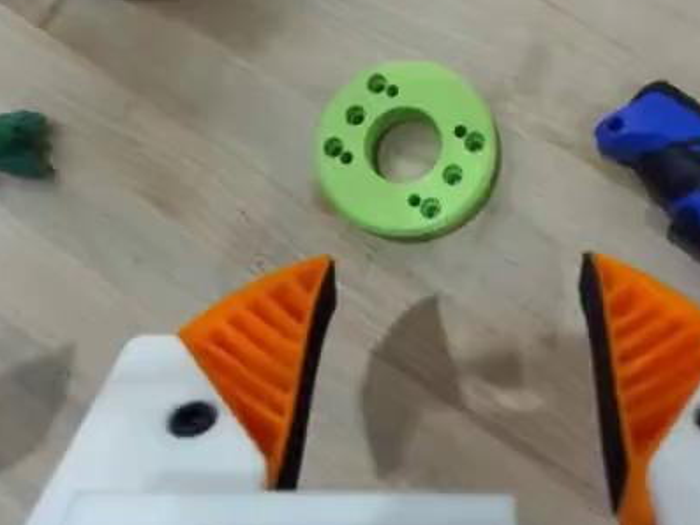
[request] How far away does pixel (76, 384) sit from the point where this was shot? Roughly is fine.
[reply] About 35 cm from the camera.
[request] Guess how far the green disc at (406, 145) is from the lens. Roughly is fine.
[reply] 33 cm or so.
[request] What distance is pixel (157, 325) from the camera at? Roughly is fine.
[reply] 35 cm from the camera.
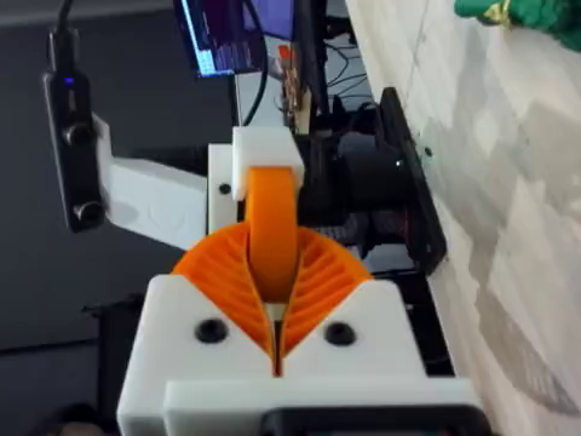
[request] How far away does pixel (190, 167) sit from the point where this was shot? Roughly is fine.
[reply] About 34 cm from the camera.
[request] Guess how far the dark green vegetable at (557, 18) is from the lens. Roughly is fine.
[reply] 19 cm or so.
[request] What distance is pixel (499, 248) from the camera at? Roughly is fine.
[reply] 31 cm from the camera.
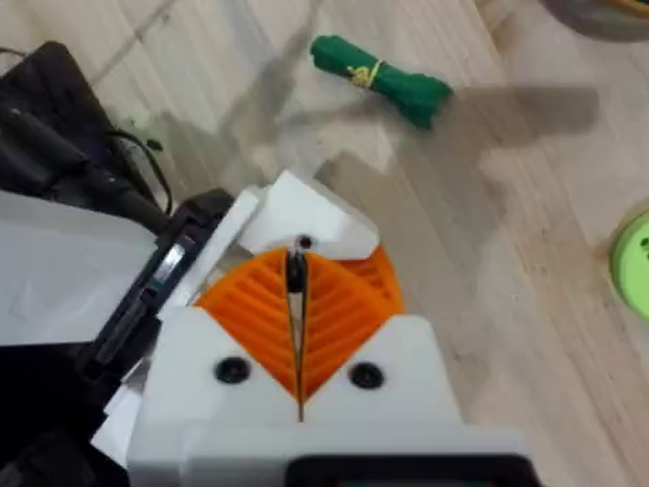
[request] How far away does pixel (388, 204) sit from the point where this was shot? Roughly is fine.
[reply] About 39 cm from the camera.
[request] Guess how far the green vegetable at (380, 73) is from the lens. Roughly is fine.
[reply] 34 cm or so.
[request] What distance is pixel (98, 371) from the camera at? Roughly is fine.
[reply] 23 cm from the camera.
